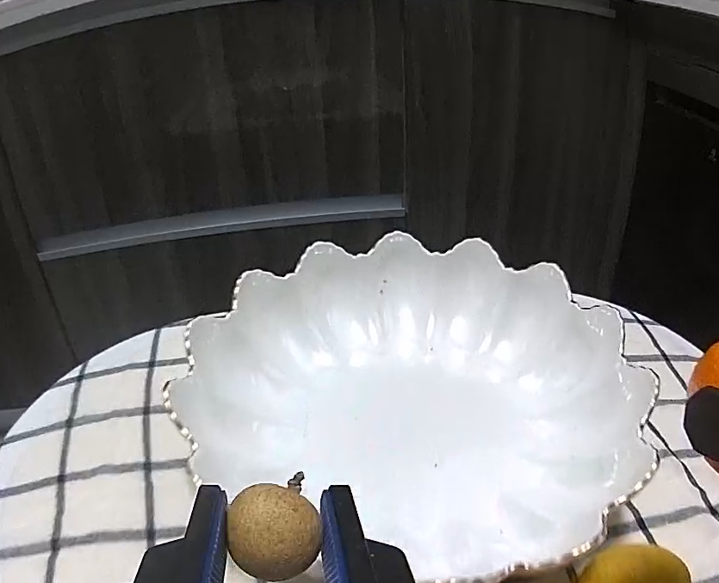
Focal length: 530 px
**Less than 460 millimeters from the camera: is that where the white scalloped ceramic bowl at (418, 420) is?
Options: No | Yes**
Yes

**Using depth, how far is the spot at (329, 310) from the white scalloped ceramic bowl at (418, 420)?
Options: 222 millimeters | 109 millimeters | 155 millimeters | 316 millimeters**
109 millimeters

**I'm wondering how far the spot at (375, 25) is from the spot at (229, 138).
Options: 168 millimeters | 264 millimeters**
264 millimeters

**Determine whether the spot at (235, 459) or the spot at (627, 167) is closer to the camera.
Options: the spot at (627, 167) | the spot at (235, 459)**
the spot at (235, 459)

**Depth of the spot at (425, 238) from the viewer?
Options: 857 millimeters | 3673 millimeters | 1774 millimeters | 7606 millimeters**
857 millimeters

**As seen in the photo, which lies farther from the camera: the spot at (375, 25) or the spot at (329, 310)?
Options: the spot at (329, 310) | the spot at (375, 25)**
the spot at (375, 25)

